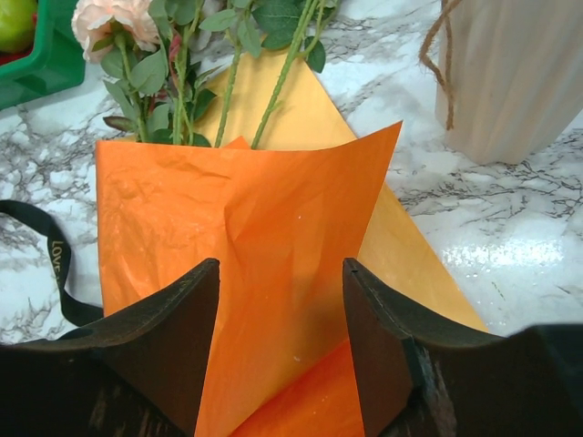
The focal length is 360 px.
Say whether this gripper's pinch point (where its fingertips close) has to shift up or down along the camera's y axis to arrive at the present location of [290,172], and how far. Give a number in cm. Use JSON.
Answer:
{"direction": "up", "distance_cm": 5.2}

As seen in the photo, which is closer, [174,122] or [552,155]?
[552,155]

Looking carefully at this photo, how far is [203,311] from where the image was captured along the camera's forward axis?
0.124 meters

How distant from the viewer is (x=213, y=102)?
1.121 ft

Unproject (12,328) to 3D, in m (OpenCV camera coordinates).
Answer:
(-0.308, 0.118, 0.387)

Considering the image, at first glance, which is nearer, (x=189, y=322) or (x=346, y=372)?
(x=189, y=322)

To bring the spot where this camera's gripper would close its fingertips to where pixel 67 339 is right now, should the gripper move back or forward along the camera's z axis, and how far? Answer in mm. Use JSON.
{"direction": "back", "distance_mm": 76}

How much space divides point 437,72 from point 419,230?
11.5 centimetres

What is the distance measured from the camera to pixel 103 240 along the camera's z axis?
0.979ft

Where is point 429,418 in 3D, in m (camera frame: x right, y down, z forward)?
(0.023, 0.034, 0.061)

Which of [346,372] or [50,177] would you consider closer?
[346,372]

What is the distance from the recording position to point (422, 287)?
25.2 cm

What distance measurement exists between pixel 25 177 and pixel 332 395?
431 millimetres

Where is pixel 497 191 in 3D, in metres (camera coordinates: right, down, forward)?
(0.142, -0.020, 0.247)

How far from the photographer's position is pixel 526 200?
0.787 feet

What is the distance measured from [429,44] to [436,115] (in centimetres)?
12.3

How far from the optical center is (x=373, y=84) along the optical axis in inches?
11.52

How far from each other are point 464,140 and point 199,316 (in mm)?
201

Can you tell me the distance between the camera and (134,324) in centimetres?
8.3

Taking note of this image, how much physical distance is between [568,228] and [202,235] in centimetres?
25.2

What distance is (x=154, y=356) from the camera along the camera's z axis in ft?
0.270

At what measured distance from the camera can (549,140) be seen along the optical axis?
0.225 metres

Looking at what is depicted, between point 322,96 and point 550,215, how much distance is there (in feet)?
0.624

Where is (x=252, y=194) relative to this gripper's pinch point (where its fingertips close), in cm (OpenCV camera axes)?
(-2.3, -3.8, 10.8)

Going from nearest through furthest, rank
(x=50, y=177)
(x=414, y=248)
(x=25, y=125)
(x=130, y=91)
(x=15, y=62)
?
(x=414, y=248) → (x=130, y=91) → (x=15, y=62) → (x=50, y=177) → (x=25, y=125)

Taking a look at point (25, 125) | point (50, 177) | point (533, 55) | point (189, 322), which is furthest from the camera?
point (25, 125)

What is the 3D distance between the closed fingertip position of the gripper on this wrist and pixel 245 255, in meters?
0.097
